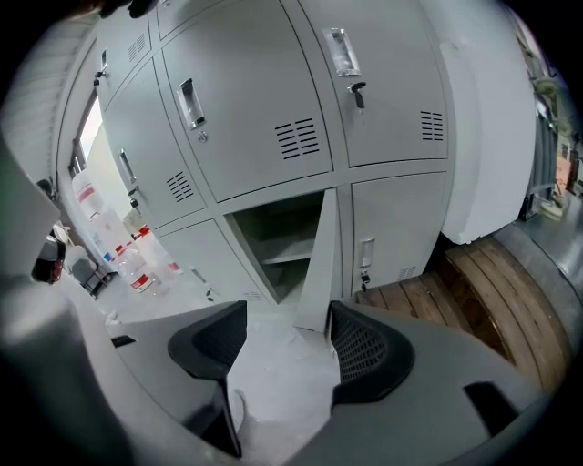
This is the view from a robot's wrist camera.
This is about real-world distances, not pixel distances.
Question: Measure the straight-line distance from pixel (257, 253) to pixel (370, 238).
Answer: 37.4 centimeters.

Question: What's the z-distance of pixel (257, 253) from the camera?
Answer: 49.7 centimeters.

Question: Say the depth of pixel (257, 125).
Answer: 20.4 centimeters.

Question: When you look at this photo, can you tell me which of the two, pixel (332, 108) or pixel (370, 238), is positioned farther away from the camera that took it?
Answer: Pixel (370, 238).

Question: Guess how far pixel (353, 137) is from the lens.
Answer: 20.4 centimeters.

Question: Camera distance of pixel (362, 261)?
Answer: 36.8 centimeters.

